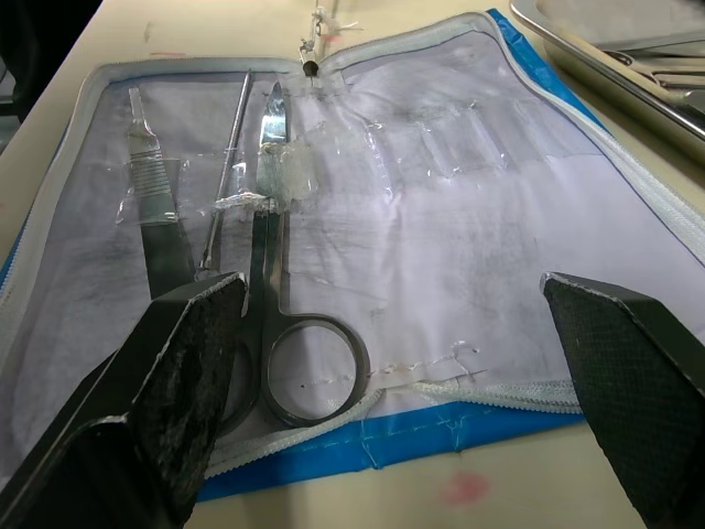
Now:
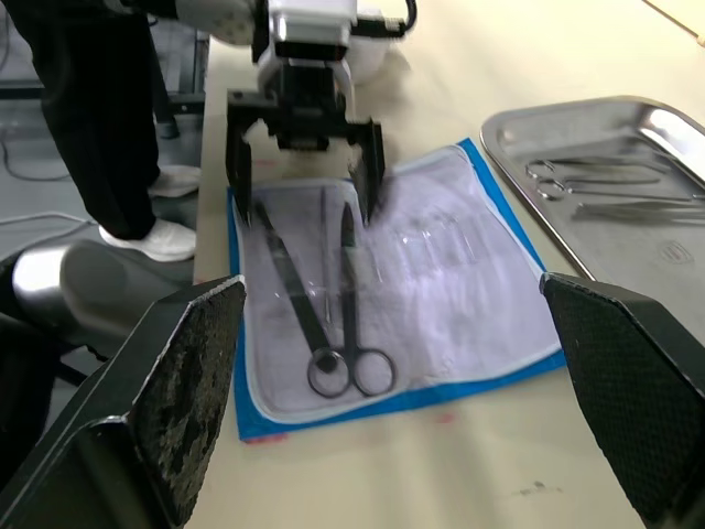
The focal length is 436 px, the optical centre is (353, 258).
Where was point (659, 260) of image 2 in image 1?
out of view
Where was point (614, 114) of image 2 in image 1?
out of view
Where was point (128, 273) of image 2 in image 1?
hidden
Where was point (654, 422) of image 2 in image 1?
on the gripper
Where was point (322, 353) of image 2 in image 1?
hidden
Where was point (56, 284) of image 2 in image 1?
out of view
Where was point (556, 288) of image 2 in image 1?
on the gripper
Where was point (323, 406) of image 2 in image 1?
hidden
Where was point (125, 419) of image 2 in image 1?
on the gripper
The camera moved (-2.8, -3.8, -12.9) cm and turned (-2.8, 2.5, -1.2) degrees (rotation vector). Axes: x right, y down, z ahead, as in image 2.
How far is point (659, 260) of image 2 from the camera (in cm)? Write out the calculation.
Same point in image 1: out of view, so can't triangulate
Depth by eye ≈ 29.4 cm
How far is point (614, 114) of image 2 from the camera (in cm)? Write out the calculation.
Same point in image 1: out of view, so can't triangulate
Depth by eye ≈ 36.9 cm
